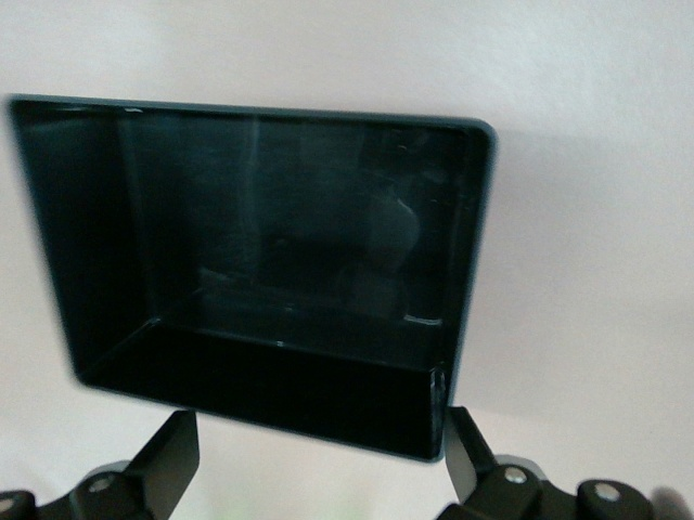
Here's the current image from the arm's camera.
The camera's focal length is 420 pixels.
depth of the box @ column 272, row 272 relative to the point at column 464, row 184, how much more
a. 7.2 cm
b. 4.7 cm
a

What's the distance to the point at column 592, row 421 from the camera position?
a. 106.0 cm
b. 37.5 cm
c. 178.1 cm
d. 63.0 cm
b

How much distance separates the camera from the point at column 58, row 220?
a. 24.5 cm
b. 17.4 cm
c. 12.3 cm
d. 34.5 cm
d

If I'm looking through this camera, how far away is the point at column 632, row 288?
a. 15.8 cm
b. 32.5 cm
b

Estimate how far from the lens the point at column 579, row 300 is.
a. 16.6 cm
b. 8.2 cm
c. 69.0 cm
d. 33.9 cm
d

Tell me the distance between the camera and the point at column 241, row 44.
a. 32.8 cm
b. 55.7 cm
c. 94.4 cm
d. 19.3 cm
a

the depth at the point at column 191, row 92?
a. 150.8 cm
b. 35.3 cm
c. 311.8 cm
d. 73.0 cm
b

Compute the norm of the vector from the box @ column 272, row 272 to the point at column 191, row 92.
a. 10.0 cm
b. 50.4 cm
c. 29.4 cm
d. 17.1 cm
d

